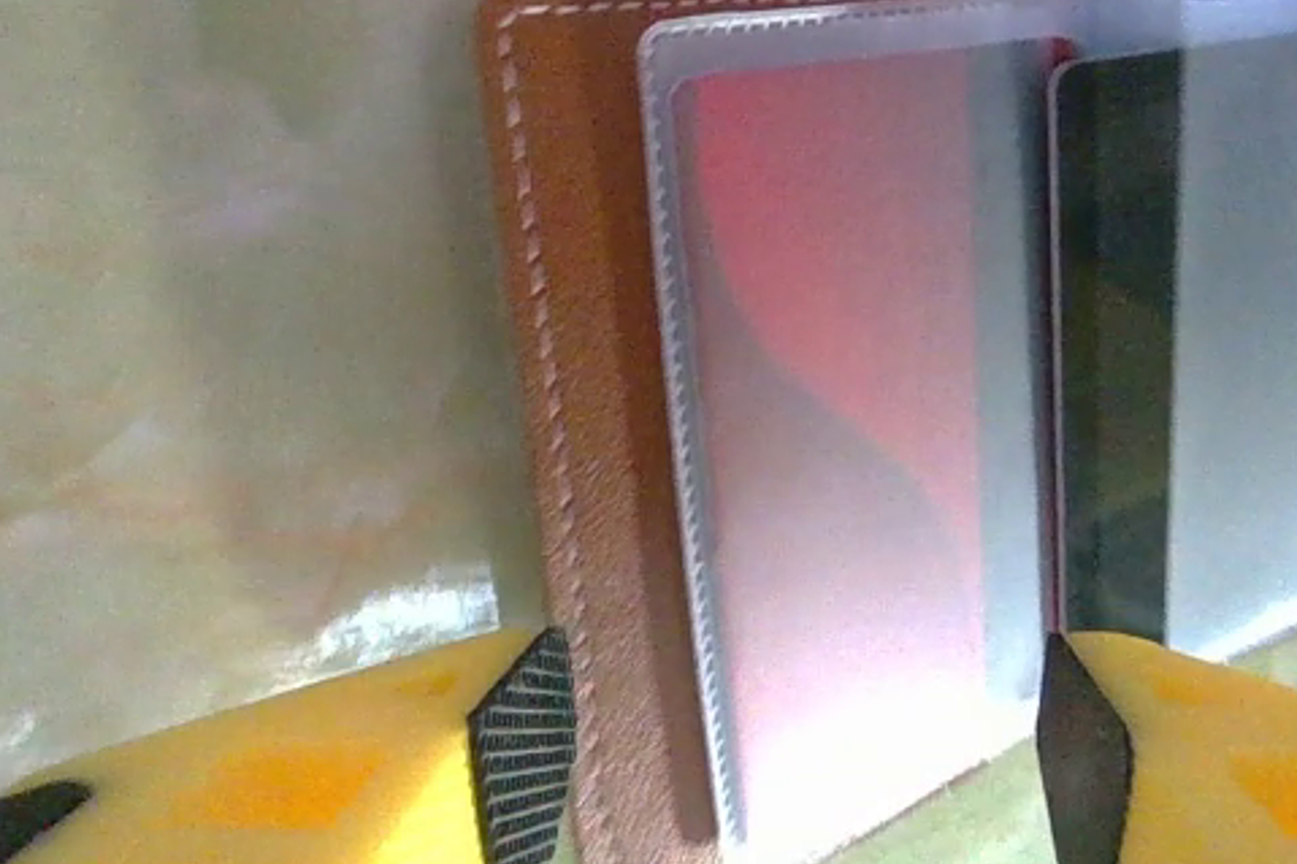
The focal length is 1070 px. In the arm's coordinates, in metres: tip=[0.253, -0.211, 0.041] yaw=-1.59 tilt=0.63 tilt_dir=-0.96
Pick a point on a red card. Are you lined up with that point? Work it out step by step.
Red card: pixel (846, 450)
Spot straight below the gripper: (715, 548)
Error right in the picture ~ 0.016 m
Error up in the picture ~ 0.008 m
Picture right, in the arm's axes = (cos(yaw), sin(yaw)) = (cos(-1.59), sin(-1.59)) = (-0.019, -1.000)
Picture up, in the arm's axes = (-sin(yaw), cos(yaw)) = (1.000, -0.019)
Move = error right * picture right + error up * picture up = 0.016 * (-0.019, -1.000) + 0.008 * (1.000, -0.019) = (0.008, -0.016) m
Goal = tip + move = (0.253, -0.211) + (0.008, -0.016) = (0.261, -0.227) m
Distance to move = sqrt(0.008**2 + (-0.016)**2) = 0.018 m
Lined up (within 0.02 m)? 0.018 < 0.02, so yes
